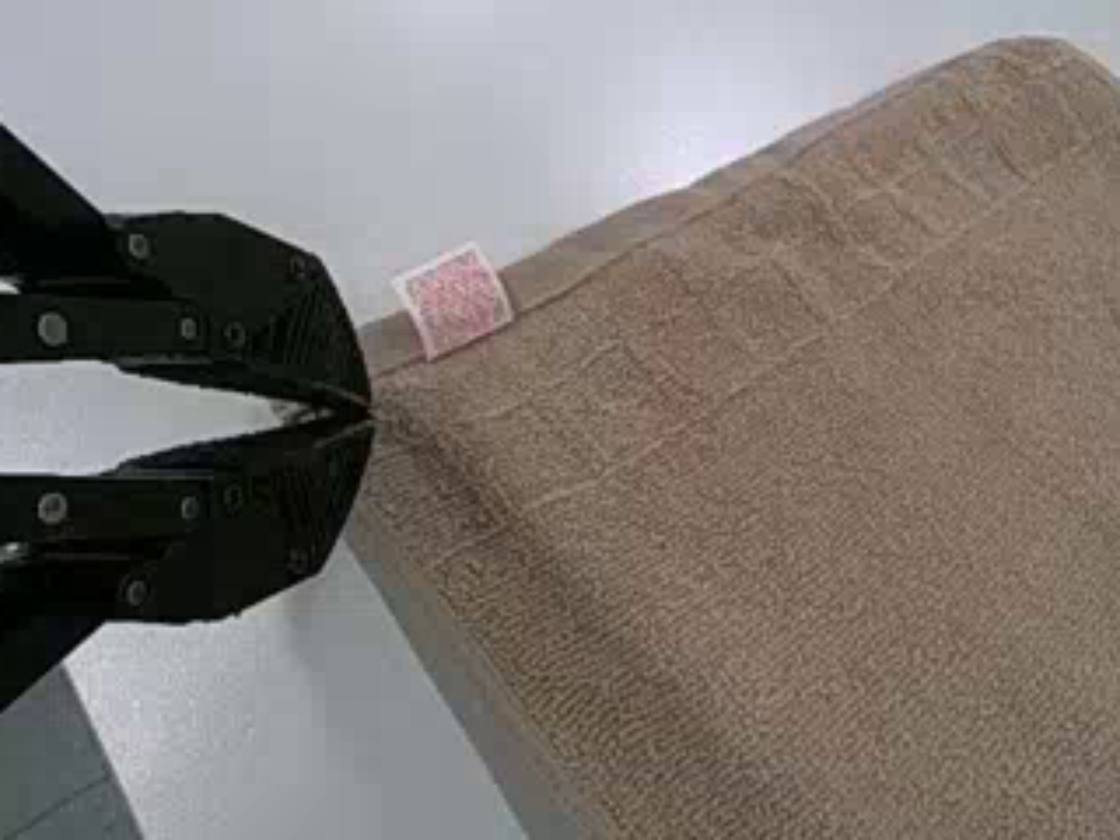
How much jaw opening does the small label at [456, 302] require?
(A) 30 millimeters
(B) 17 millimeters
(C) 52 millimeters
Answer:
A
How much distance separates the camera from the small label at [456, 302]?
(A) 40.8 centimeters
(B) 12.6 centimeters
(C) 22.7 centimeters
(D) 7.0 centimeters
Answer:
C
